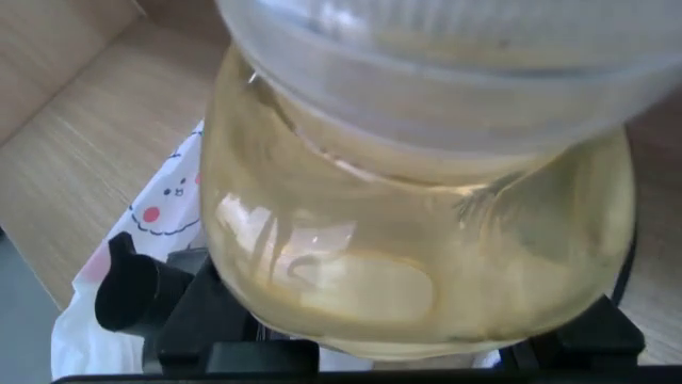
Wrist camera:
direct distance the spot at pixel (x=82, y=22)–the spot at pixel (x=95, y=49) (mm)	36
depth order the spot at pixel (x=145, y=94) vs the spot at pixel (x=95, y=49) - farther	spot at pixel (x=95, y=49)
the spot at pixel (x=82, y=22) vs the spot at pixel (x=178, y=171) nearer camera	spot at pixel (x=178, y=171)
viewer distance to the spot at pixel (x=47, y=47) (mm)	458
the spot at pixel (x=135, y=67) z-depth (mm)	471
camera-to-spot at pixel (x=27, y=106) distance (mm)	468
3D distance between the spot at pixel (x=178, y=171) and the spot at pixel (x=145, y=94) (mm)	251
